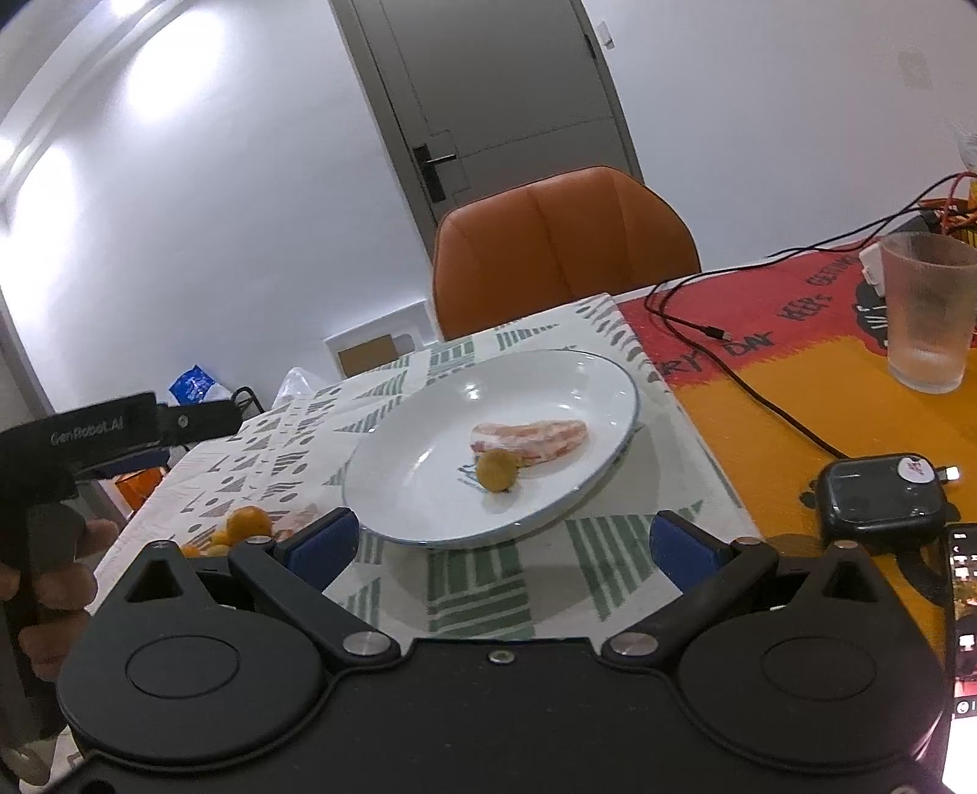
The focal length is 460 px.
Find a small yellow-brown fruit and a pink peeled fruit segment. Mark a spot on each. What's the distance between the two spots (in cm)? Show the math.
Small yellow-brown fruit: pixel (496, 471), depth ~ 28.6 cm
Pink peeled fruit segment: pixel (532, 437), depth ~ 29.8 cm
Difference in the image plane ~ 3.1 cm
Depth difference = 29.8 - 28.6 = 1.2 cm
Distance = sqrt(difference in the image plane**2 + depth difference**2) = sqrt(3.1**2 + 1.2**2) = 3.3 cm
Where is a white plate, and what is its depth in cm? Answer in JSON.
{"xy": [428, 428], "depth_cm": 36.5}
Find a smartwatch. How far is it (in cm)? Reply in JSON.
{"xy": [880, 495], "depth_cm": 15.9}
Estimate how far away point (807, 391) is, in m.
0.28
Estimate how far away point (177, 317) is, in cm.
170.0
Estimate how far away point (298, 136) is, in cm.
141.6
